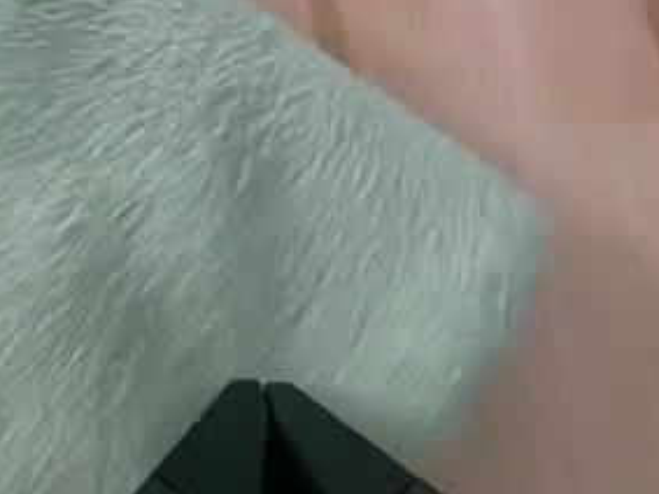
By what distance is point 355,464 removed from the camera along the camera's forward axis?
0.252 feet

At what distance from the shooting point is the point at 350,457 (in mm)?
79

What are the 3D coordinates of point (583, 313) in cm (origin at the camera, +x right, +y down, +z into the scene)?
(5.2, 1.4, 16.8)

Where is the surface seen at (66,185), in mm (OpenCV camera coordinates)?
(-44, -10, 120)

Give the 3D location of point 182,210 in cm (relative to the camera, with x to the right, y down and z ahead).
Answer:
(-2.4, -0.6, 12.2)

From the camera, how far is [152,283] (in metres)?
0.118

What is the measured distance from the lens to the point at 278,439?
8.5cm

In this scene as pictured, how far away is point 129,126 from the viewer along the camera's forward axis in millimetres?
125

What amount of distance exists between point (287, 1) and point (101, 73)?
0.059m

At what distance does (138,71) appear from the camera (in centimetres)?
12.8

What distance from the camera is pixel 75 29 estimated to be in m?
0.127

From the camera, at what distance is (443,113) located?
0.568ft

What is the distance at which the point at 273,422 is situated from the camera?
8.9cm
